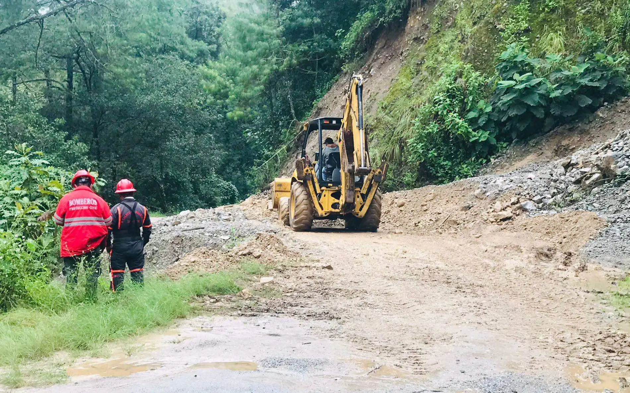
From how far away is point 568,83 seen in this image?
49.2 ft

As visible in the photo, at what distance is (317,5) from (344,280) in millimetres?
23342

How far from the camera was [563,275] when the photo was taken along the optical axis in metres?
8.59

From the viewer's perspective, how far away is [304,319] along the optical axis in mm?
6711

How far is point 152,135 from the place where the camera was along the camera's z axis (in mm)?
30609

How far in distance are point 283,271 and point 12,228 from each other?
4015mm

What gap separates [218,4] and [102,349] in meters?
48.5

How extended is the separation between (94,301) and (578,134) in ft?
39.2

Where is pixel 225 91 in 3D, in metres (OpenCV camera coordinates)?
(-4.78, -5.60, 33.19)

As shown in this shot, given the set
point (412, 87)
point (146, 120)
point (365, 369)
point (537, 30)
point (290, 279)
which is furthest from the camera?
point (146, 120)

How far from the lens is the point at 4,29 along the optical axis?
80.7ft

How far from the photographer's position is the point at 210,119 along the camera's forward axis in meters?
33.7

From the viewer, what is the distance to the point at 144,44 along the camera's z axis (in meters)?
31.5

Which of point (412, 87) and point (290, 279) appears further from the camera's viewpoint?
point (412, 87)

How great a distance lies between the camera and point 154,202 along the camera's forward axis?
32.6m

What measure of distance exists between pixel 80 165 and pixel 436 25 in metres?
15.3

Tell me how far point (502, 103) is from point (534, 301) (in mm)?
9388

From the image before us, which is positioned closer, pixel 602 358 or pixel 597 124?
pixel 602 358

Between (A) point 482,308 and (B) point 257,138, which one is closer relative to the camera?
(A) point 482,308

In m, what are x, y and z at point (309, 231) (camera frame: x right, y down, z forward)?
(-0.12, 0.80, 13.99)

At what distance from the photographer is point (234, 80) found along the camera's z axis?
1235 inches

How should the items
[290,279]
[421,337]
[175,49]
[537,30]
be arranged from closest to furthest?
[421,337]
[290,279]
[537,30]
[175,49]

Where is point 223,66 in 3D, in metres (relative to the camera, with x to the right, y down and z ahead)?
(-4.70, -6.67, 31.75)
